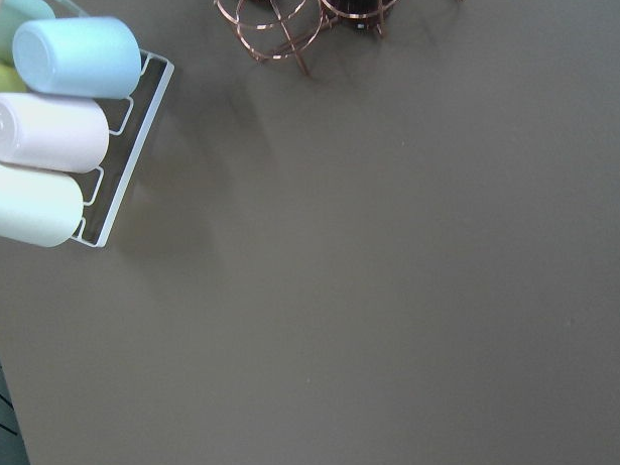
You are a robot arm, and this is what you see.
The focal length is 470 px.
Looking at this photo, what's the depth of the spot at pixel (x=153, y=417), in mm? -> 502mm
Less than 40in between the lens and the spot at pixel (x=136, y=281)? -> yes
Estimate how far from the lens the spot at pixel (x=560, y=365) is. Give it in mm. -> 427mm
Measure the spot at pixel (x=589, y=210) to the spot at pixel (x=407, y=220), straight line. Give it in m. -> 0.166m
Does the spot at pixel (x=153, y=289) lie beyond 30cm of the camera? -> yes
